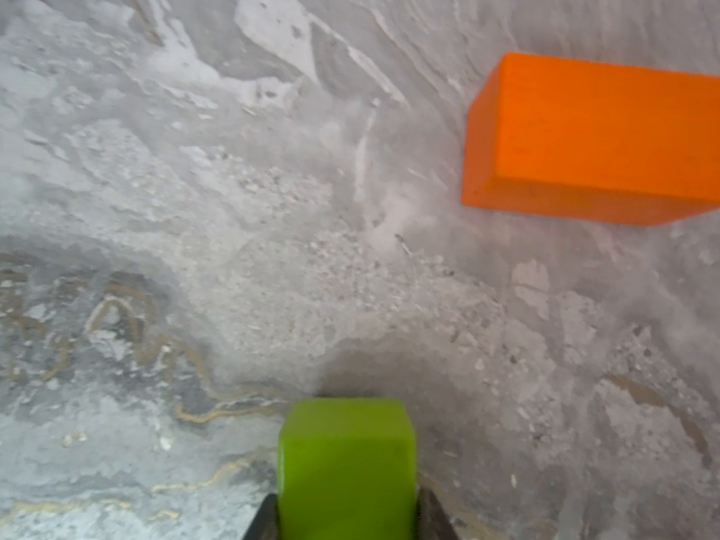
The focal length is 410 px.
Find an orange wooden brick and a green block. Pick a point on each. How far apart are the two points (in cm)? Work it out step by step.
Orange wooden brick: at (589, 142), depth ≈ 9.9 cm
Green block: at (348, 442), depth ≈ 8.4 cm
Gap in the image plane ≈ 8.5 cm
Depth gap = 9.9 - 8.4 = 1.5 cm
Straight-line distance = √(gap in the image plane² + depth gap²) = √(8.5² + 1.5²) = 8.6 cm
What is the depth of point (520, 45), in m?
0.130
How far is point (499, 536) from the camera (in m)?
0.122
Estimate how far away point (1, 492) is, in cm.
12.1
